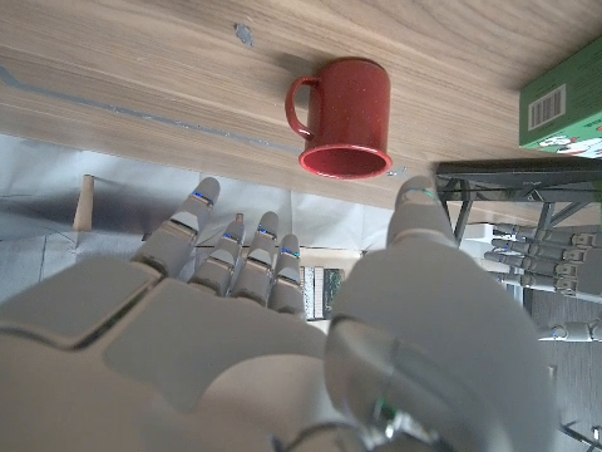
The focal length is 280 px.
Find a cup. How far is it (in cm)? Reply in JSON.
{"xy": [344, 133], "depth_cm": 24.2}
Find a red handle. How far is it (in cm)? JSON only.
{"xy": [307, 80], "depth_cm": 26.1}
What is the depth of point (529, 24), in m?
0.202
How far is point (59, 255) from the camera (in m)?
0.594
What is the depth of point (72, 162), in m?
0.607
